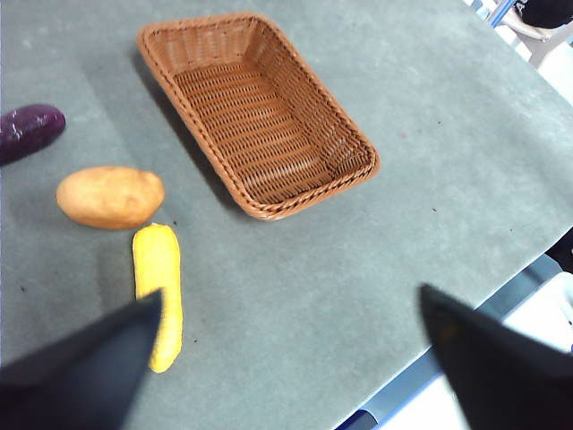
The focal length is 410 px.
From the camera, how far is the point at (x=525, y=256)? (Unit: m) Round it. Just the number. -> 0.57
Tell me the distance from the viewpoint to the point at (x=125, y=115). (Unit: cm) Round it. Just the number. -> 49
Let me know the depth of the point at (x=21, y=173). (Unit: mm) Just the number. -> 417
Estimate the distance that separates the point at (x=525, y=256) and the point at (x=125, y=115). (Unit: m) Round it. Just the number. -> 0.56
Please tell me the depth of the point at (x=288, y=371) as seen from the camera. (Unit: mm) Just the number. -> 394
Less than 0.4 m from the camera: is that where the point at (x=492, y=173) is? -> No
